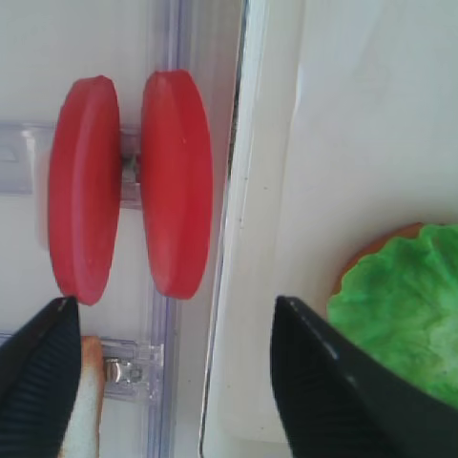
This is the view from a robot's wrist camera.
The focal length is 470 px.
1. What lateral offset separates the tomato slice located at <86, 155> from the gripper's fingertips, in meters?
The lateral offset of the tomato slice located at <86, 155> from the gripper fingertips is 0.025 m to the left.
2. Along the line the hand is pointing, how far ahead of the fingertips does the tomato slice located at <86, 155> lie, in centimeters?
The fingertips would come level with the tomato slice located at <86, 155> after a forward move of 2.7 cm.
